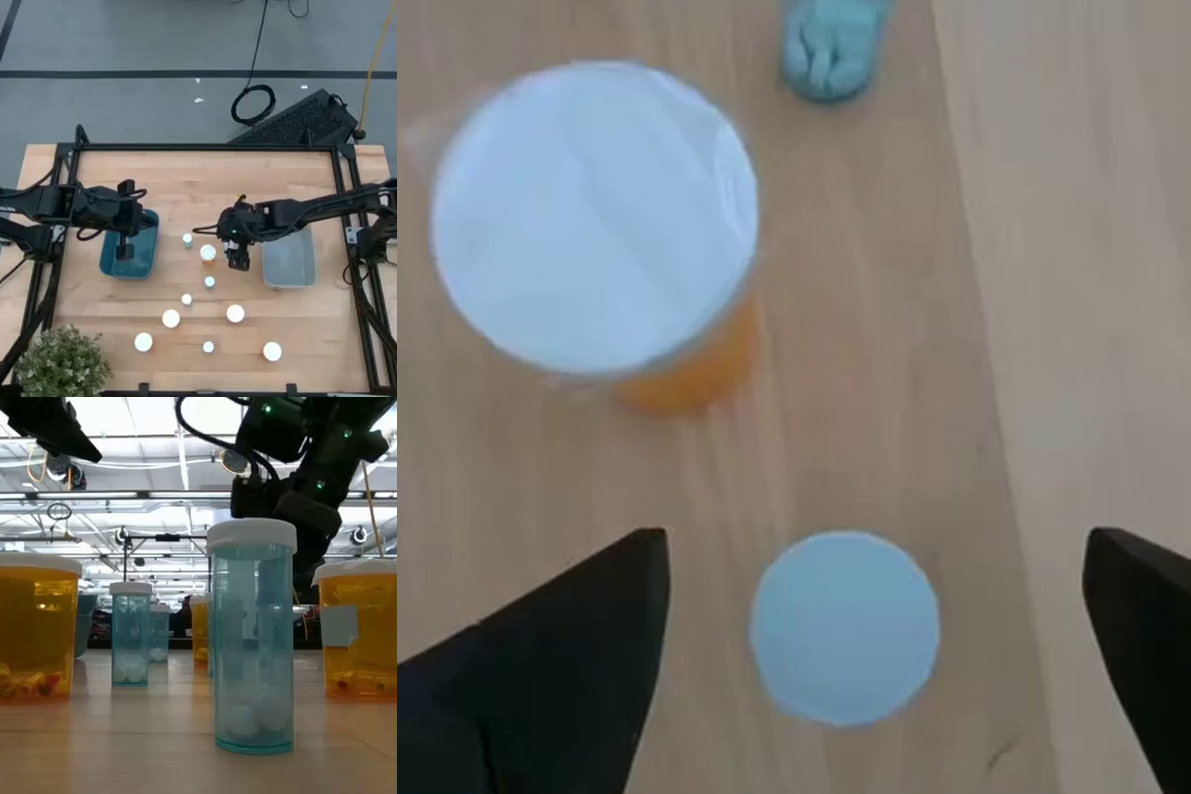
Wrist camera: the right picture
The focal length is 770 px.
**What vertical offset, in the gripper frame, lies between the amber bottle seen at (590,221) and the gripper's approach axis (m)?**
On the wrist cam picture, the amber bottle seen at (590,221) is away from where the fingers aim, vertically, by 0.045 metres up.

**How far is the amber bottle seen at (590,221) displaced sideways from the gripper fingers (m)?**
The off-center distance of the amber bottle seen at (590,221) from the gripper centerline is 0.039 metres to the left.

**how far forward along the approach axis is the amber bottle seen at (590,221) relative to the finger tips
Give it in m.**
Measured along the approach axis, the fingertips are short of the amber bottle seen at (590,221) by 0.010 metres.

